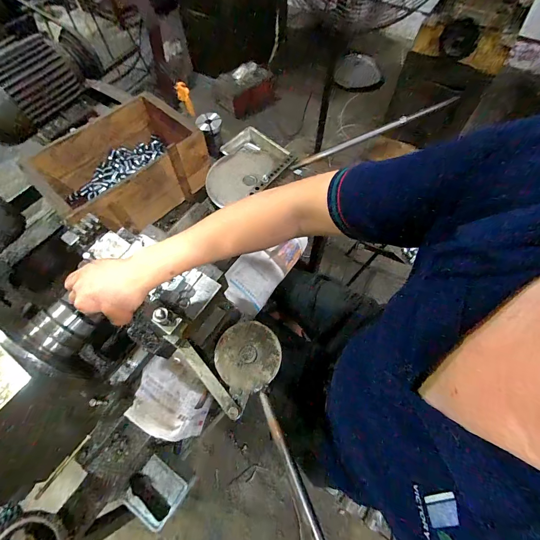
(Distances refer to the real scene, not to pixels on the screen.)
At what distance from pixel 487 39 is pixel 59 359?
2072 mm

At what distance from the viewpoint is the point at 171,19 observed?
2074mm

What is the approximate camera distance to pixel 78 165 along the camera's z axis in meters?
0.72

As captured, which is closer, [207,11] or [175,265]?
[175,265]

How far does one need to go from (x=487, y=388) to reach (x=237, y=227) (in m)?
0.27

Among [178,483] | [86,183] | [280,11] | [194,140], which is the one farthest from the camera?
[280,11]

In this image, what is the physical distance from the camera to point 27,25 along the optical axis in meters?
0.92

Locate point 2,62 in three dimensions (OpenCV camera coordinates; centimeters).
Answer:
(-62.9, -48.8, 68.5)

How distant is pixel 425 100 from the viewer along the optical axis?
1.67m

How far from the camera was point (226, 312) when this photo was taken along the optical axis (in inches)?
19.46

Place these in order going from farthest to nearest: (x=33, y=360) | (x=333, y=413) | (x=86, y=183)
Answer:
(x=86, y=183) > (x=333, y=413) > (x=33, y=360)

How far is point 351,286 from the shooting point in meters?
0.68

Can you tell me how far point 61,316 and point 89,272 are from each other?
0.09 m

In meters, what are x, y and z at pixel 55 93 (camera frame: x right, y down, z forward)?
(-0.574, -0.472, 0.780)

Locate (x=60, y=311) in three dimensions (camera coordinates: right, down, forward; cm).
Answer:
(-28.3, 5.6, 39.3)

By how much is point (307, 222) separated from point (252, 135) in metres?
0.64

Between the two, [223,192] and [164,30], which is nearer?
[223,192]

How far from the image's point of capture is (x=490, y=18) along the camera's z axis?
135.7cm

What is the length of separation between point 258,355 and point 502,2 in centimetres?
192.6

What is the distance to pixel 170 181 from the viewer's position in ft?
2.32

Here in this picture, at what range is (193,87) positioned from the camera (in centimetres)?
208.2

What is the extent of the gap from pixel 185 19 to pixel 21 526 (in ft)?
9.19

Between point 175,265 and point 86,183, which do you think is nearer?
point 175,265
